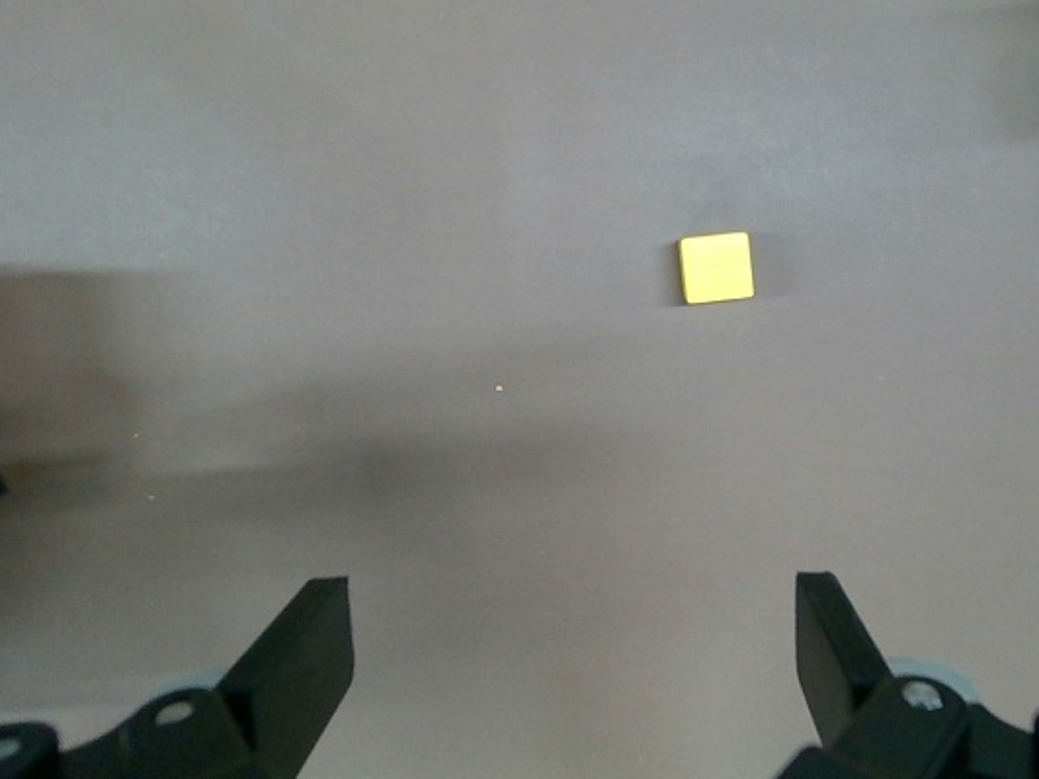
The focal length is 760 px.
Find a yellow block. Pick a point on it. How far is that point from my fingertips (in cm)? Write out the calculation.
Where the fingertips would meet: pixel (574, 588), depth ≈ 16.4 cm
Yellow block: pixel (717, 266), depth ≈ 57.3 cm
Forward = object depth − fingertip depth = 57.3 − 16.4 = 40.9 cm
Right of the fingertips ≈ 8.2 cm
Down from the fingertips ≈ -9.5 cm
Distance = √(forward² + right² + down²) = √(40.9² + 8.2² + (-9.5)²) = 42.8 cm
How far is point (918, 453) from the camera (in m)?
0.62
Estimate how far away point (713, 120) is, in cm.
59.7
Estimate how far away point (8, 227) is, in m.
0.62
